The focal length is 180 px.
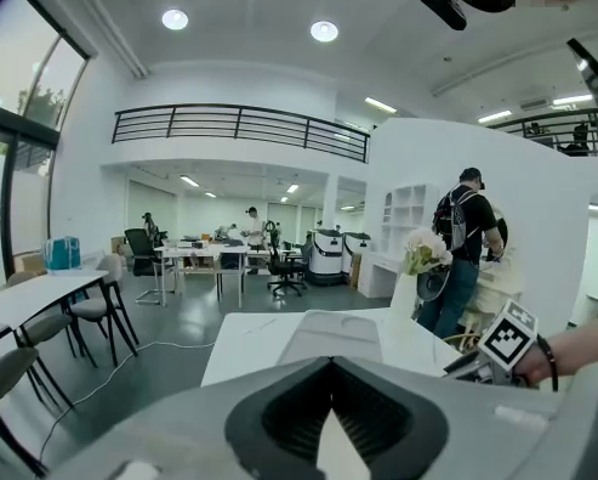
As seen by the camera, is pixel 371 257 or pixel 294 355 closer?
pixel 294 355

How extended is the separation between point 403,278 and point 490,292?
1.49 m

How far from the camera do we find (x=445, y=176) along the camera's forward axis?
6.407 ft

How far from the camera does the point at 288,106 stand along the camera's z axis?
3682mm

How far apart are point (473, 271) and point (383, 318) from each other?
34.19 inches

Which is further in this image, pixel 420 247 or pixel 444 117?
pixel 444 117

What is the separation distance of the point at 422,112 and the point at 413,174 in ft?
11.35

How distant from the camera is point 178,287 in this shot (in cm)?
277.2

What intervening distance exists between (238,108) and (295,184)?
216.3 cm

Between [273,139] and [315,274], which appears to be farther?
[273,139]

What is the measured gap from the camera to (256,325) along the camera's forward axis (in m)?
0.55

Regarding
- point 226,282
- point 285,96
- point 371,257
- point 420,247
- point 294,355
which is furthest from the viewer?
point 285,96

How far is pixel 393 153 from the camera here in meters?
2.96

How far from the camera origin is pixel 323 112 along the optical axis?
383.1cm

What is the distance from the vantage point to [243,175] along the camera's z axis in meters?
4.39

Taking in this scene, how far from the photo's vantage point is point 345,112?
4.64m

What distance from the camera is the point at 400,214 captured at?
8.710 feet

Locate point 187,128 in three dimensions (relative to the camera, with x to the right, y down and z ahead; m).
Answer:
(-2.315, -2.312, 3.308)

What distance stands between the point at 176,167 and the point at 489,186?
17.980 ft

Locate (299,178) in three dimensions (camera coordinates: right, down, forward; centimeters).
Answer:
(-1.8, -147.9, 432.4)

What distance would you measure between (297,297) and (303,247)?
1115mm

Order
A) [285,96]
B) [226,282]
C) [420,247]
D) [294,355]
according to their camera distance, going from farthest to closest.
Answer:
[285,96]
[226,282]
[420,247]
[294,355]

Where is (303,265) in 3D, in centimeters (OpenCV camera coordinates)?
(7.2, 39.4, 281.1)
